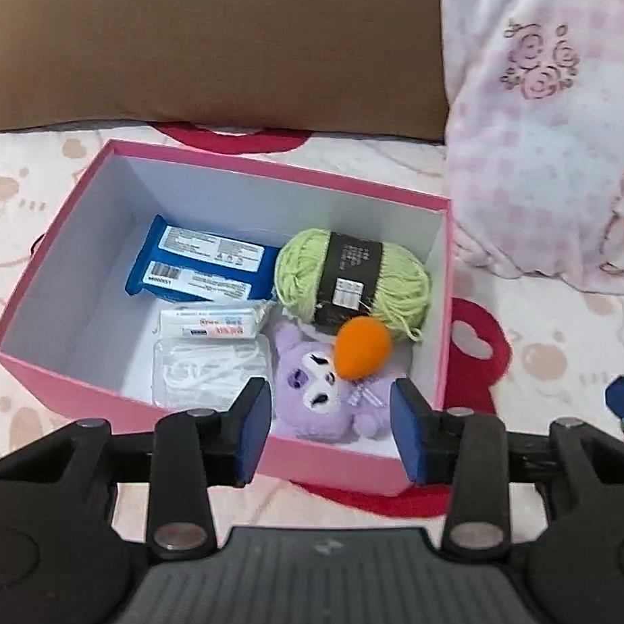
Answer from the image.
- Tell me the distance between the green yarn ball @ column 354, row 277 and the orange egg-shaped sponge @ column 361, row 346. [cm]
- Somewhere around 5.3 centimeters.
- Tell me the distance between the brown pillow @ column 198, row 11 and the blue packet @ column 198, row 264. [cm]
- Somewhere around 25.2 centimeters.
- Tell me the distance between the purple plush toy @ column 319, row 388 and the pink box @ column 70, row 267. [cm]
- Somewhere around 21.3 centimeters.
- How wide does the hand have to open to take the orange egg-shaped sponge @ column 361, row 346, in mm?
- About 42 millimeters.
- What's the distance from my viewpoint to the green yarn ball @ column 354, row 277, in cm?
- The depth is 37.2 centimeters.
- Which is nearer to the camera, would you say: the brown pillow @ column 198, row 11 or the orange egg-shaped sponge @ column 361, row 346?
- Pretty sure it's the orange egg-shaped sponge.
